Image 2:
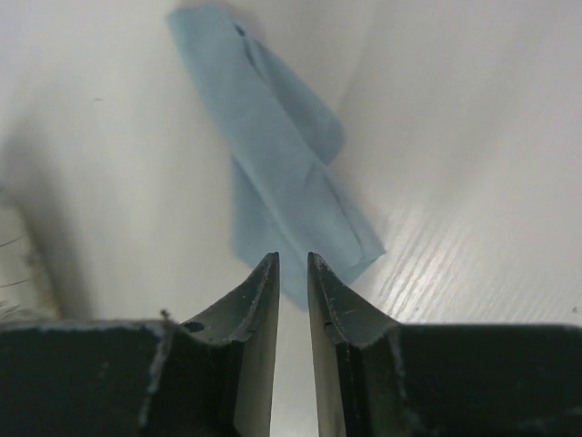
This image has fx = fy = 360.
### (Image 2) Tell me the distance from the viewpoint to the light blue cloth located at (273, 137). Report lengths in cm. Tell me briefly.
The camera is 17.5cm from the light blue cloth located at (273, 137).

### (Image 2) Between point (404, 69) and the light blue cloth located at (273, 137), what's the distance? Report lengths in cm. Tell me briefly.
Straight line: 6.8cm.

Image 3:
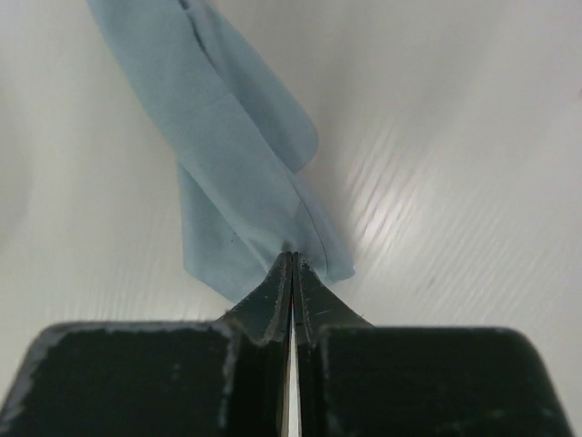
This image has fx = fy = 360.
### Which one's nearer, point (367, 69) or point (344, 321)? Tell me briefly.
Pretty sure it's point (344, 321).

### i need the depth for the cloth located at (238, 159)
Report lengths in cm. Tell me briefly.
It's 14.6cm away.

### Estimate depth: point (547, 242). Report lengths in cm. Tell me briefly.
Approximately 15.5cm.

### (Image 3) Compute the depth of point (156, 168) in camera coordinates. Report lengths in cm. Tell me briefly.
15.2cm.

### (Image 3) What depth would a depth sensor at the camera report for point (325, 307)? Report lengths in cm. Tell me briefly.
8.8cm or so.

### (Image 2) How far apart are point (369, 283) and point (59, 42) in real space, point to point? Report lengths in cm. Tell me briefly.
Around 20.2cm, point to point.

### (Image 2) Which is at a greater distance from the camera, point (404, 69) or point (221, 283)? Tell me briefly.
The farther one is point (221, 283).

